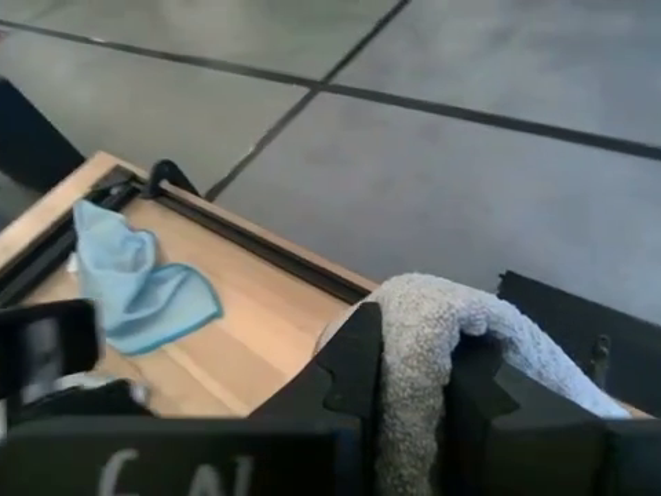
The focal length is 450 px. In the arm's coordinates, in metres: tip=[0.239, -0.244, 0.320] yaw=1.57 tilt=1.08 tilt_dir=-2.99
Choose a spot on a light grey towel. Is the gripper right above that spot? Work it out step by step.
Light grey towel: pixel (434, 309)
Going straight down, the gripper lands at: (401, 322)
Gap right in the image: about 0.010 m
Gap up in the image: about -0.010 m (measured in the arm's xy plane; from this camera angle, the point appears above the landing spot)
Image right, in the arm's axes = (cos(yaw), sin(yaw)) = (cos(1.57), sin(1.57)) = (0.001, 1.000)
Image up, in the arm's axes = (-sin(yaw), cos(yaw)) = (-1.000, 0.001)
Move = gap right * image right + gap up * image up = 0.010 * (0.001, 1.000) + (-0.010) * (-1.000, 0.001) = (0.010, 0.010) m
New position = tip + move = (0.239, -0.244) + (0.010, 0.010) = (0.249, -0.234) m
Distance to move = sqrt(0.010^2 + 0.010^2) = 0.014 m
Lined up (within 0.02 m)? 0.014 < 0.02, so yes
